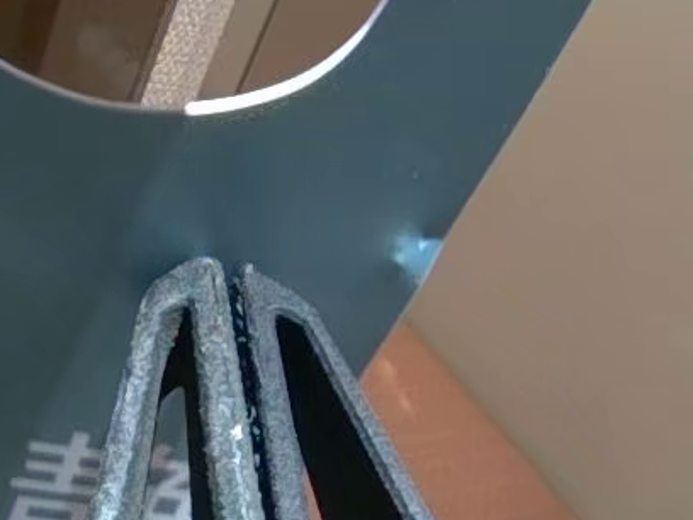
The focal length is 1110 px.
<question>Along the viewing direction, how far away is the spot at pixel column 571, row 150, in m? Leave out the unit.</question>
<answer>0.932</answer>
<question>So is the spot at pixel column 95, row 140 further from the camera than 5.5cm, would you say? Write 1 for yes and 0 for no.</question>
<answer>1</answer>
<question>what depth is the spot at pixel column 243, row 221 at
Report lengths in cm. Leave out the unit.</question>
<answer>12.2</answer>
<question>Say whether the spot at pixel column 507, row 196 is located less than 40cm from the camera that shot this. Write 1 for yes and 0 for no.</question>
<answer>0</answer>
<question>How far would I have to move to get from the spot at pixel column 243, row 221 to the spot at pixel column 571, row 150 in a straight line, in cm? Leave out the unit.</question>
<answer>83.4</answer>
